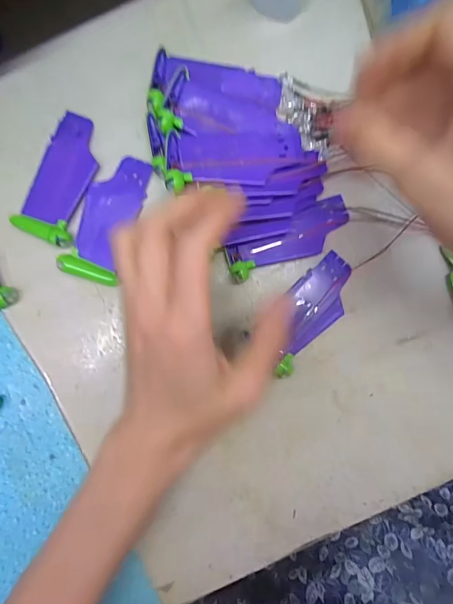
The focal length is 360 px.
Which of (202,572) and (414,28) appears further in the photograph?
(202,572)

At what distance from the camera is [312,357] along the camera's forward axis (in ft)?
0.844

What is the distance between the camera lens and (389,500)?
0.824 feet

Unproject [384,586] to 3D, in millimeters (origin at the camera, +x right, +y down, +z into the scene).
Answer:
(124, 222, 274)

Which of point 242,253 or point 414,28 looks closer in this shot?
point 414,28

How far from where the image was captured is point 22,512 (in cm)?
25.4

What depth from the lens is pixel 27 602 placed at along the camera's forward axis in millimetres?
194

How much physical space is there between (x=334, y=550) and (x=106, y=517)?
23.9cm

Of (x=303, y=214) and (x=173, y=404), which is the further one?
(x=303, y=214)

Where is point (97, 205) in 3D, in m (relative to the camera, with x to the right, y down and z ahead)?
(-0.090, -0.067, 0.257)

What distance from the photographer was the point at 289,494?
25.5cm

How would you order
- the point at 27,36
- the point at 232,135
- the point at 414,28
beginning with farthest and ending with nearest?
the point at 27,36 > the point at 232,135 > the point at 414,28

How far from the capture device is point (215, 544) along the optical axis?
0.831 feet

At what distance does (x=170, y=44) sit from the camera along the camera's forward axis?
255mm

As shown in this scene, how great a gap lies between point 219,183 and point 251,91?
0.244ft

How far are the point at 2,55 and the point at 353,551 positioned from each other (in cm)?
48.2

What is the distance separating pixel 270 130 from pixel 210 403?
0.185 metres

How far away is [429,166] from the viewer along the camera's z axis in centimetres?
14.9

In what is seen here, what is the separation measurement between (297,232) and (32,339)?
0.204m

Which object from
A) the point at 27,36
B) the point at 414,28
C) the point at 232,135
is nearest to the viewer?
the point at 414,28

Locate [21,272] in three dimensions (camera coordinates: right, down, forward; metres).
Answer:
(-0.146, -0.020, 0.260)

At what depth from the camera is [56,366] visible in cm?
25.9

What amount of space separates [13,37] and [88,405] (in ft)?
0.888
